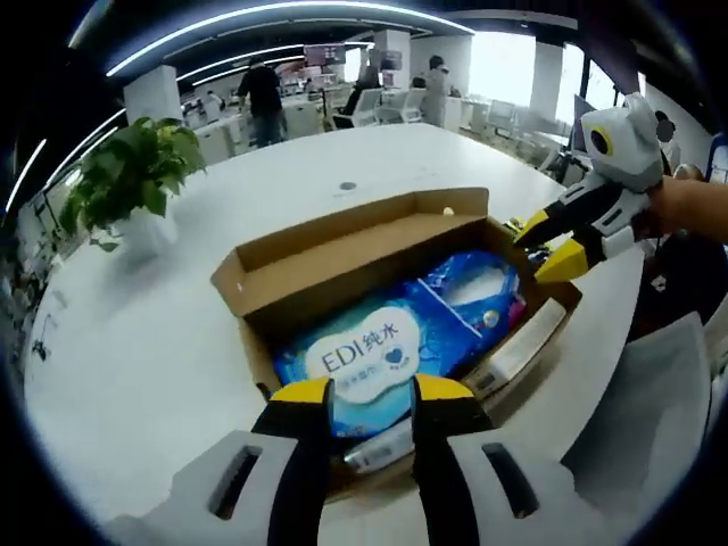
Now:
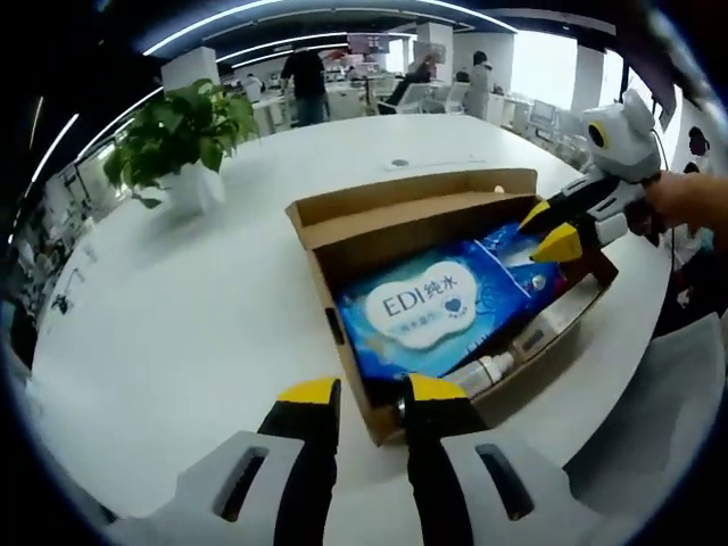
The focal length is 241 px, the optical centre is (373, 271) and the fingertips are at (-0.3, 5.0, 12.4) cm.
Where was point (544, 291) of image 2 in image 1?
[497, 328]
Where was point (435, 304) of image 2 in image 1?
[374, 356]
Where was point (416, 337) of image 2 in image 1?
[357, 392]
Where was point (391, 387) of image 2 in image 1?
[338, 441]
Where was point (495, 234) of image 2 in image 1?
[441, 268]
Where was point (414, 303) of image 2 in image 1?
[353, 357]
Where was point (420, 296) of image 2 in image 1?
[358, 349]
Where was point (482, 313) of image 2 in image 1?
[428, 359]
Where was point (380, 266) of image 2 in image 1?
[318, 318]
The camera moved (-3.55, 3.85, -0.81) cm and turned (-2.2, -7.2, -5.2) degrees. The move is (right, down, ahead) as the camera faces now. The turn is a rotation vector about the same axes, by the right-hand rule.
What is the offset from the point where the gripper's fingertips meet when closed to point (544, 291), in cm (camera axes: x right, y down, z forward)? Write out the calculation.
Match in image 1: (497, 328)
Lens distortion: too large to triangulate
Depth ≈ 20.8 cm
Right of the camera ≈ 18.2 cm
Down from the camera ≈ 2.2 cm
From the fingertips = (right, down, depth) - fingertips = (18.2, 2.2, 20.8) - (-0.3, 5.0, 12.4) = (18.5, -2.8, 8.4) cm
Would closing now pinch that exact spot? no
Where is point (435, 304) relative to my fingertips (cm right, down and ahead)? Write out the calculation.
Match in image 1: (374, 356)
Lens distortion: too large to triangulate
Depth ≈ 21.2 cm
Right of the camera ≈ 5.6 cm
Down from the camera ≈ 3.0 cm
From the fingertips = (right, down, depth) - fingertips = (5.6, 3.0, 21.2) - (-0.3, 5.0, 12.4) = (5.9, -2.0, 8.8) cm
Would closing now pinch that exact spot? no
